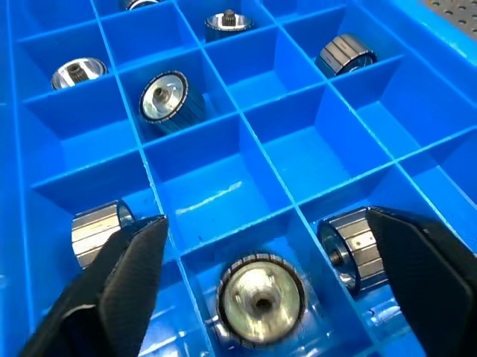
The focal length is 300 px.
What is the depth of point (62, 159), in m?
0.18
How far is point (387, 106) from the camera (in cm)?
18.9
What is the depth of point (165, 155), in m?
0.15
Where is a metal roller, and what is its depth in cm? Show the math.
Position in the image: (93, 226)
Edges: (73, 249), (122, 201)
Size in pixels = √((122 − 73)² + (249 − 201)²) = 69 px
True size ≈ 2.9 cm
Distance = focal length × true size ÷ size in pixels = 300 × 2.9 ÷ 69 = 12.6 cm
